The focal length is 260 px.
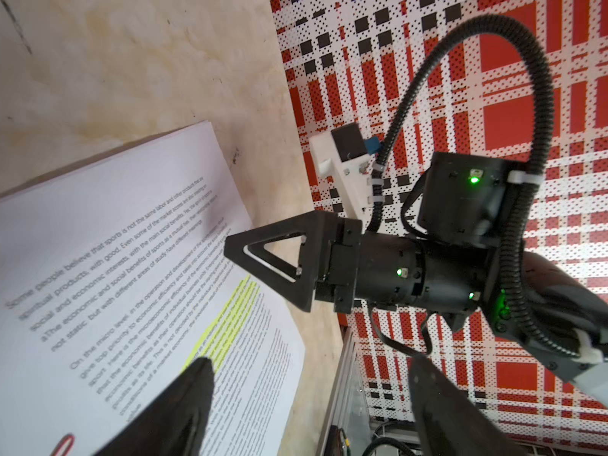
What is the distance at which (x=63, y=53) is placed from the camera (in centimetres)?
13.8

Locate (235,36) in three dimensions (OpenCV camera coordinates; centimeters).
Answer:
(-7.9, -20.8, 29.6)

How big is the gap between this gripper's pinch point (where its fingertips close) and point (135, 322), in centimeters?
12.1

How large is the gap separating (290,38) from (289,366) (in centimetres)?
51.9

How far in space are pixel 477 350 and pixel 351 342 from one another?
10.42 inches

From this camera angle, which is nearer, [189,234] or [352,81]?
[189,234]

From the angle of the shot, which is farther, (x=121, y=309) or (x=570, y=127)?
(x=570, y=127)

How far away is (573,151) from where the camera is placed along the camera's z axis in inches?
15.23

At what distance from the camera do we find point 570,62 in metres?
0.36

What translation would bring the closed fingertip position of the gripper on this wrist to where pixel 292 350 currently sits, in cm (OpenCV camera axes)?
(-1.7, 9.9, 23.9)

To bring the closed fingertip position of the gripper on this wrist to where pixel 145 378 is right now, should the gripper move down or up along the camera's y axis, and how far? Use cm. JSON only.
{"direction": "down", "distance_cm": 3.7}

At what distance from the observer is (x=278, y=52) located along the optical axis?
0.40 meters

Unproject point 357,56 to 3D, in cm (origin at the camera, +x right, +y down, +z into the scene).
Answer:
(9.6, -28.5, 44.9)

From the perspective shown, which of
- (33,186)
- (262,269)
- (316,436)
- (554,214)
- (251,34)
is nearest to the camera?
(33,186)

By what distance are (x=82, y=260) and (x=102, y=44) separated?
12.3 cm

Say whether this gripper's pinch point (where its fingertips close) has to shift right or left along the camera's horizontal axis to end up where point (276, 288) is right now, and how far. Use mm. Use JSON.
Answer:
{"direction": "left", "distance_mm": 22}

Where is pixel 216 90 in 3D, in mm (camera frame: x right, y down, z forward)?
(-86, -127, 252)

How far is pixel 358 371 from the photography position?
634mm

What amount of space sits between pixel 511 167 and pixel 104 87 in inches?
10.11

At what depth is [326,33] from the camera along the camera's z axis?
455 millimetres

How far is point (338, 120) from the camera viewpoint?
492mm

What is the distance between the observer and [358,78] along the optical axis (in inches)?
18.07

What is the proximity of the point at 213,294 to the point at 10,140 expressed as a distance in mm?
145

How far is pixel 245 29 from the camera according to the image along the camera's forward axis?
31.9 cm

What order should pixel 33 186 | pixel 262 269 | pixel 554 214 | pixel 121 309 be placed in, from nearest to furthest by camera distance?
1. pixel 33 186
2. pixel 121 309
3. pixel 262 269
4. pixel 554 214

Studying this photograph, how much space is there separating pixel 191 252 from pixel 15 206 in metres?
0.10

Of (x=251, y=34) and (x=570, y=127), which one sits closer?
(x=251, y=34)
